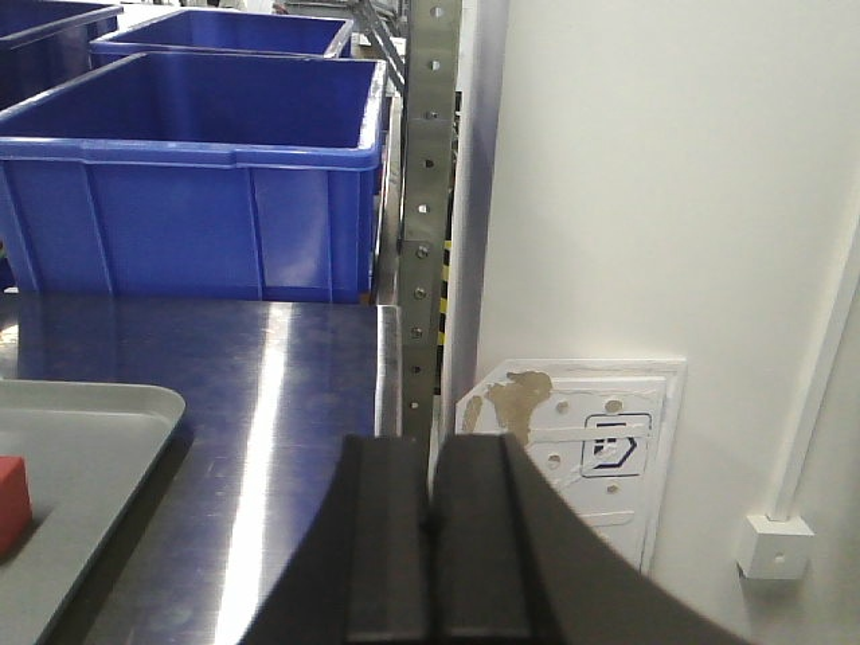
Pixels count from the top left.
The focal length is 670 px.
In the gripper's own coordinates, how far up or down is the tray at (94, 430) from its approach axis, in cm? 14.0 down
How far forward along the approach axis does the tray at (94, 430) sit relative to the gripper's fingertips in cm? 23.7
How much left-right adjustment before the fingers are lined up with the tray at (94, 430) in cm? 19.2 to the left
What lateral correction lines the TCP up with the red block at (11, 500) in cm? 18.5 to the left
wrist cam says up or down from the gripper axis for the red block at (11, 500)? down
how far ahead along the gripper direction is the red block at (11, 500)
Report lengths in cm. 14.7
